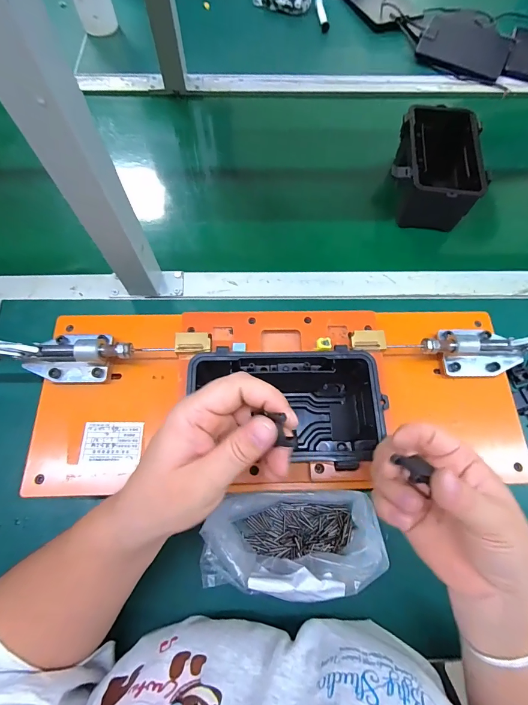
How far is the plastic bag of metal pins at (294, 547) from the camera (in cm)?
33.7
